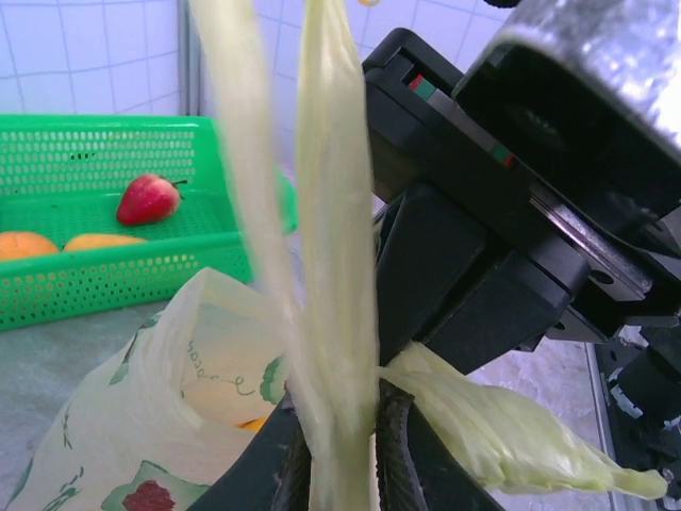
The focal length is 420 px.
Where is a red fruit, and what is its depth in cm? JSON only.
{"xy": [150, 201], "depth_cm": 47.7}
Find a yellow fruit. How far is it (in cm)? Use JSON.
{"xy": [17, 245], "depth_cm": 34.1}
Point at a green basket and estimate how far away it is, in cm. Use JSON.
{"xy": [67, 165], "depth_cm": 49.0}
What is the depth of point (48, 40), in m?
0.513
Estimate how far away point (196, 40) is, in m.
0.719
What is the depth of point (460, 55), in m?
0.616
